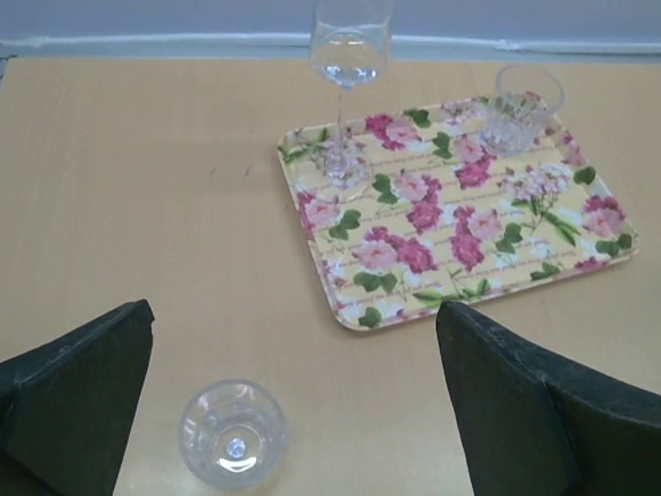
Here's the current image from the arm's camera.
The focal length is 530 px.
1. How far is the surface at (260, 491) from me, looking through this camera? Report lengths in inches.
about 14.2 inches
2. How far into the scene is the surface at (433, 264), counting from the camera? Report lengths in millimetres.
about 461 millimetres
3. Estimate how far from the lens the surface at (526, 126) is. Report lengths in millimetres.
about 528 millimetres
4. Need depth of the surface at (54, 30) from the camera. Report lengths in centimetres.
about 57.6 centimetres
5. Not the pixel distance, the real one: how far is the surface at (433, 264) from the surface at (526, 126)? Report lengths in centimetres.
about 18.4 centimetres
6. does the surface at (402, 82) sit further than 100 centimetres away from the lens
no
